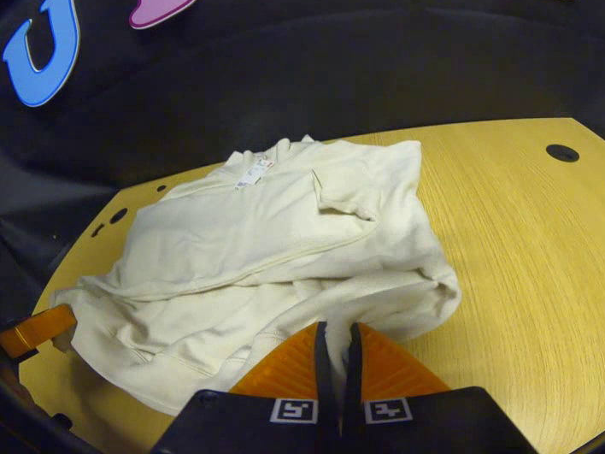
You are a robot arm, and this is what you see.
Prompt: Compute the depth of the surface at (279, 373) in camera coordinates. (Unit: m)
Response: Close to 0.095 meters.

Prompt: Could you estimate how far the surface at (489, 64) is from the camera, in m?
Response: Looks like 0.244 meters.

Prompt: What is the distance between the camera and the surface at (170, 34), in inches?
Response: 10.1 inches, roughly.

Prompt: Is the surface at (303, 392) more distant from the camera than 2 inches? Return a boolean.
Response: True

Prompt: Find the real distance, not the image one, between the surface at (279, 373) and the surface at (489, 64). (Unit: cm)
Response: ~43.5 centimeters

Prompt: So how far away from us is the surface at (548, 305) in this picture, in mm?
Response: The surface at (548, 305) sits about 115 millimeters away.

